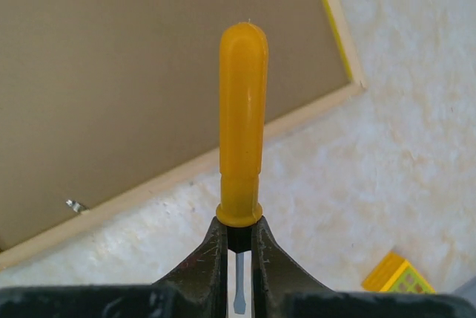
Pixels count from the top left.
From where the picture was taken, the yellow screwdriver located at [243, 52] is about 9.7 centimetres away.
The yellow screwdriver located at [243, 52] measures 1.5 centimetres across.
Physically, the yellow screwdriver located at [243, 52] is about 7.3 centimetres in length.
